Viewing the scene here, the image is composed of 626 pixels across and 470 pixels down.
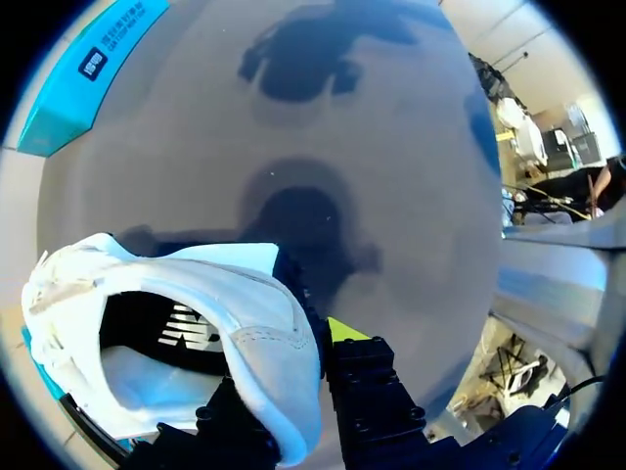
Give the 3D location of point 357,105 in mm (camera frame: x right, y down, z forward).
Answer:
(47, -137, 175)

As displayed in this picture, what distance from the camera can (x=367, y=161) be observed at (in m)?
0.179

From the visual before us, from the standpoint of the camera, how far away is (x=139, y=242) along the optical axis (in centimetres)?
16.9

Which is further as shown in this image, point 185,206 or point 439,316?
point 439,316

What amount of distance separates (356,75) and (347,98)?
0.039 meters

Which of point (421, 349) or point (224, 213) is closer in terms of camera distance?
point (224, 213)

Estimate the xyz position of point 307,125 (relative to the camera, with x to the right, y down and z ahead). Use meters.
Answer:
(-0.003, -0.107, 0.174)

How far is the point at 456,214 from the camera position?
19.0 centimetres

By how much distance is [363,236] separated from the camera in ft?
0.603

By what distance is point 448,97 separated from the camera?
0.590 feet

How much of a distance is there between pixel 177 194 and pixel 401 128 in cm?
23.7

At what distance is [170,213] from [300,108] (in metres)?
0.165

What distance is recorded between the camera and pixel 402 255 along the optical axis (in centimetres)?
18.8

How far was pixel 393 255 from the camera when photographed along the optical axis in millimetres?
187

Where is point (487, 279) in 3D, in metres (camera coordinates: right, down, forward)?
(0.238, 0.053, 0.200)

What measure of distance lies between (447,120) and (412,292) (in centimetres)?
21.0

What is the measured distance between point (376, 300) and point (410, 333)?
6.6 cm

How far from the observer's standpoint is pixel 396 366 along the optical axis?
198mm

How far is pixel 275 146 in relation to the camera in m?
0.173

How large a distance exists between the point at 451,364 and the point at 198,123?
1.440ft

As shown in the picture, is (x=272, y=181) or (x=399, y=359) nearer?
(x=272, y=181)
